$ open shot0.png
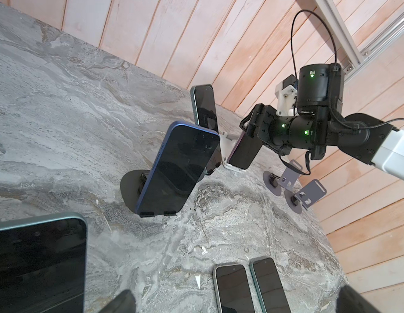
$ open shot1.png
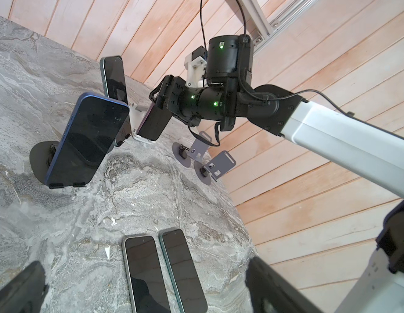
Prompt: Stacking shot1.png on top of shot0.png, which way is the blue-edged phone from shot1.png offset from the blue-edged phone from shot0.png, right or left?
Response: left

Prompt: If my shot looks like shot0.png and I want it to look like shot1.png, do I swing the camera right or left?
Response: right

